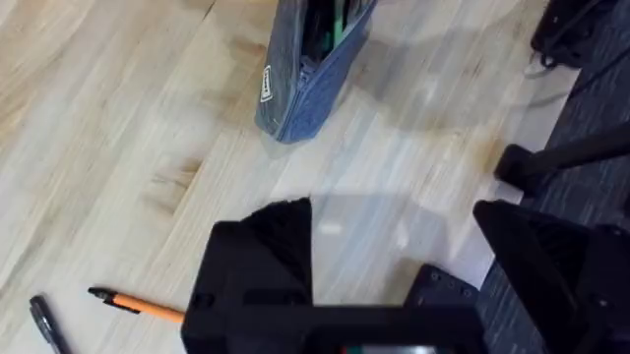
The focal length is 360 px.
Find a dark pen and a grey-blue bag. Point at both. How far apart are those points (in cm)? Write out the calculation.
Dark pen: pixel (40, 311), depth ≈ 40.8 cm
Grey-blue bag: pixel (302, 84), depth ≈ 35.0 cm
Gap across the image ≈ 38.6 cm
Depth gap = 40.8 - 35.0 = 5.8 cm
Total distance = sqrt(gap across the image^2 + depth gap^2) = sqrt(38.6^2 + 5.8^2) = 39.0 cm
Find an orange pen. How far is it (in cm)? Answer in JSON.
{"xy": [123, 301], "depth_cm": 41.0}
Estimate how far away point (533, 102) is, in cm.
43.7
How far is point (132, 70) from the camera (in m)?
0.448
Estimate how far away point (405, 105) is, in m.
0.439
